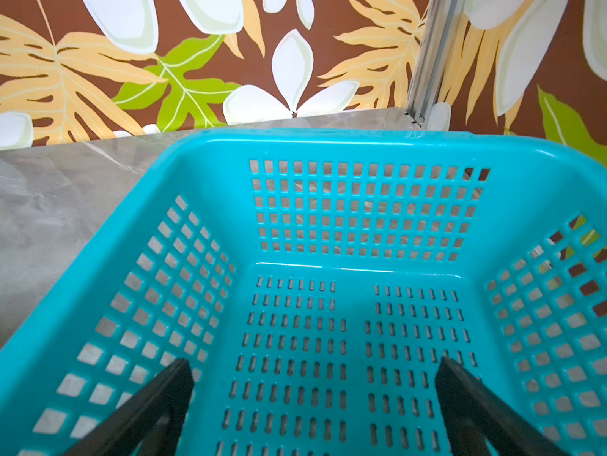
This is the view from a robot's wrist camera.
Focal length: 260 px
What is the depth value of the teal basket at pixel (344, 138)? -> 0.165 meters.
So how far away from us is point (301, 246) in this picture? -> 0.220 meters.
For point (157, 211) and point (199, 301), whose distance to the camera is larger? -> Point (199, 301).
What's the depth to point (77, 261)? -> 0.114 meters.
In this picture, how far from the camera is point (584, 186)? -> 0.135 meters.
Find the distance between point (148, 164) and the camera. -> 0.345 meters.
What distance separates point (398, 170) from the camera? -> 0.170 meters.
Using depth, how far is point (157, 211) from the teal basket at pixel (344, 138)? -> 0.119 meters.
